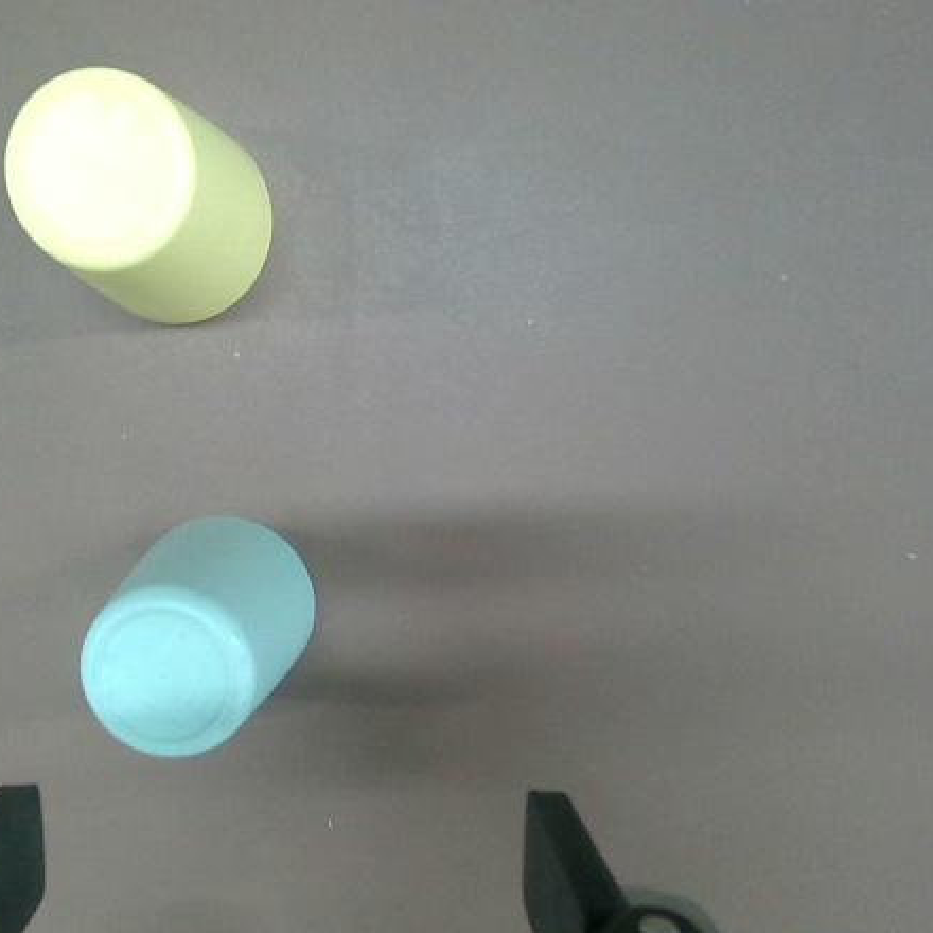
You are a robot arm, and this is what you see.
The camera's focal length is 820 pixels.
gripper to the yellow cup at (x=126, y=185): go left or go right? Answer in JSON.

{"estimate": "left"}

